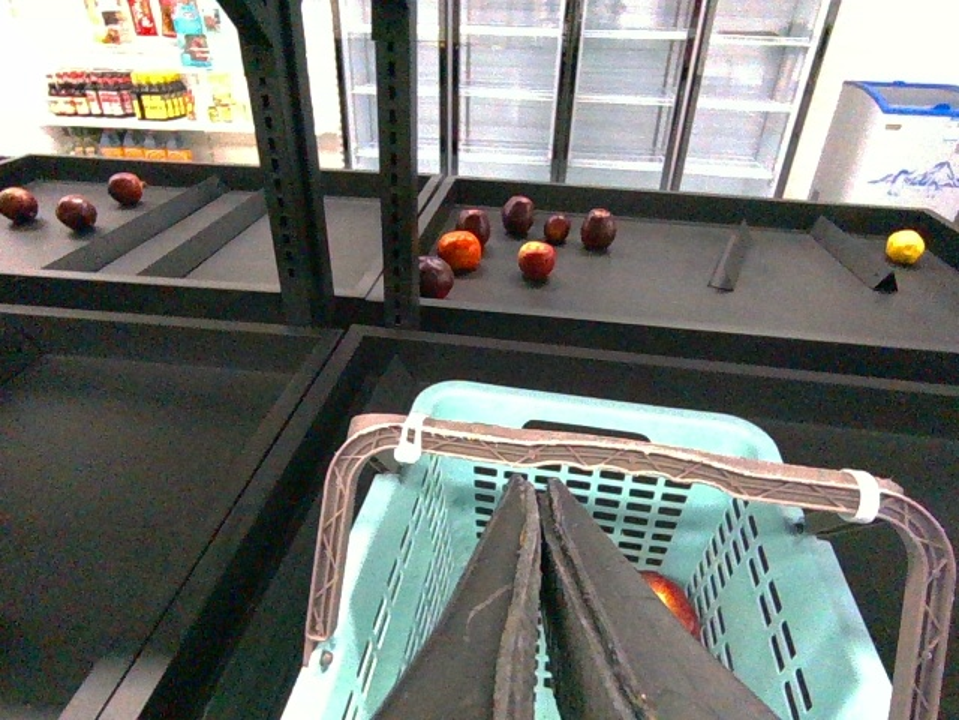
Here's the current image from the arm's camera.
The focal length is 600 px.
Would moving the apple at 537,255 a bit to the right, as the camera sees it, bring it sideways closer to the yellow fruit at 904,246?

Yes.

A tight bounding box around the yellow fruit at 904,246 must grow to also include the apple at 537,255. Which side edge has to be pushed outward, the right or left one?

Left.

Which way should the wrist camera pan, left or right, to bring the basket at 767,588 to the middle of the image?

Right.

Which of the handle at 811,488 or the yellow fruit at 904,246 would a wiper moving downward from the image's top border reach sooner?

The yellow fruit.

